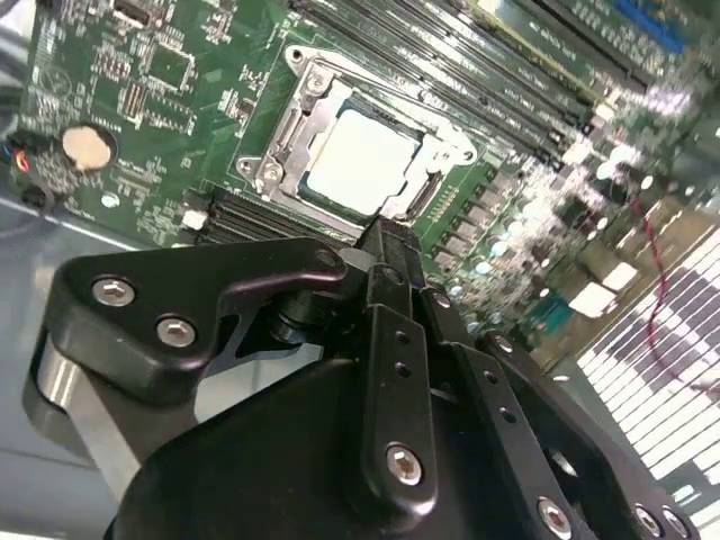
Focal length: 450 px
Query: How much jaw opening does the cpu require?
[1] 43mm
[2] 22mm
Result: [1]
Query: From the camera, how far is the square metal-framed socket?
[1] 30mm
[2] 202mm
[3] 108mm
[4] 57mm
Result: [2]
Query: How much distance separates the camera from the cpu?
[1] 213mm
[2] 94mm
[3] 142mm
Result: [1]
